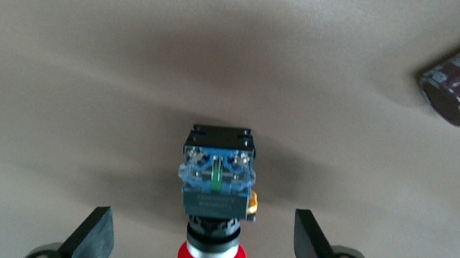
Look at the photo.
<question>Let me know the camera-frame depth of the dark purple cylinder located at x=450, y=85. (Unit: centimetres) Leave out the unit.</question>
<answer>13.7</answer>
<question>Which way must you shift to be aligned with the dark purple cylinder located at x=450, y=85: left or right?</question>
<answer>right</answer>
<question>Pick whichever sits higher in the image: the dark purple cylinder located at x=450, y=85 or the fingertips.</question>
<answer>the dark purple cylinder located at x=450, y=85</answer>
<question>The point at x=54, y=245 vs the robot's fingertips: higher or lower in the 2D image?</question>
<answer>lower</answer>
